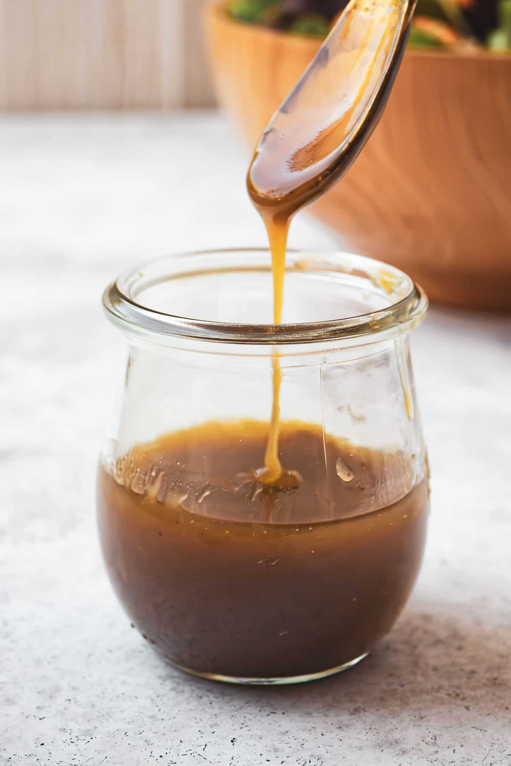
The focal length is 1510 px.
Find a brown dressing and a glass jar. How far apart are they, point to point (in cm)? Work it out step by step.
Brown dressing: at (259, 549), depth ≈ 31.1 cm
Glass jar: at (211, 455), depth ≈ 32.0 cm
Offset across the image ≈ 2.1 cm
Depth offset = 32.0 - 31.1 = 0.9 cm
Distance = sqrt(offset across the image^2 + depth offset^2) = sqrt(2.1^2 + 0.9^2) = 2.3 cm
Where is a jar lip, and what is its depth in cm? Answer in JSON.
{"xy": [268, 335], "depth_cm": 30.4}
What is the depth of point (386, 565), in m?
0.32
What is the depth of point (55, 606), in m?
0.37
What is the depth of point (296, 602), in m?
0.31
